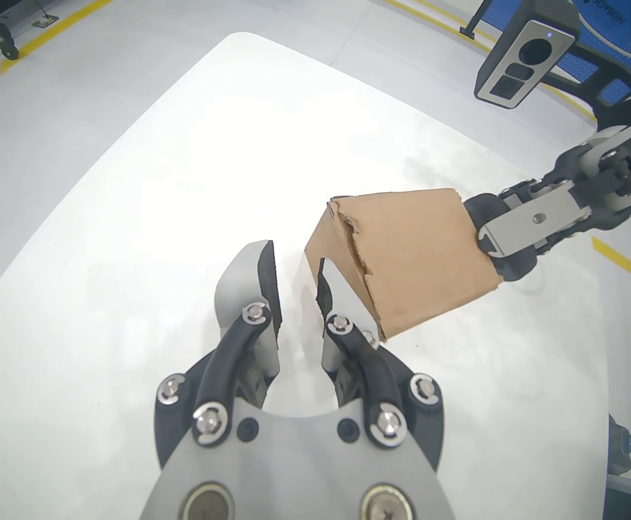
What is the distance between the camera and the carton @ (409, 266)?
12.7 centimetres
The carton @ (409, 266) and point (530, 320): distance?
23.1 centimetres
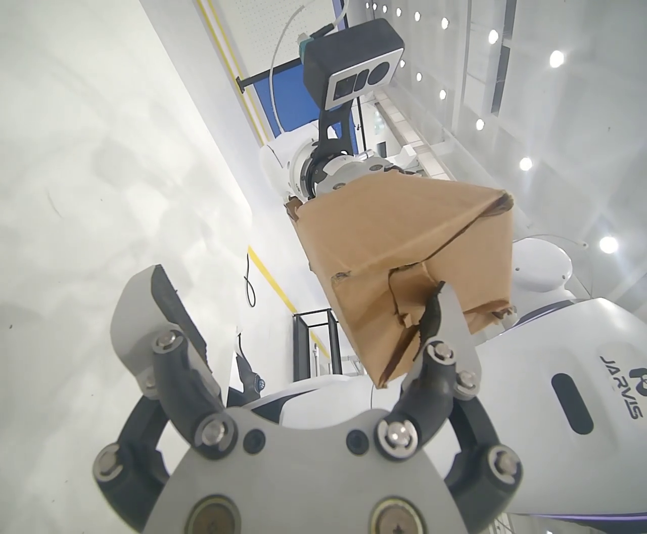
What is the distance between the camera and the carton @ (405, 238)?
9.9 centimetres
The carton @ (405, 238) and point (271, 212): distance?
265.9 centimetres
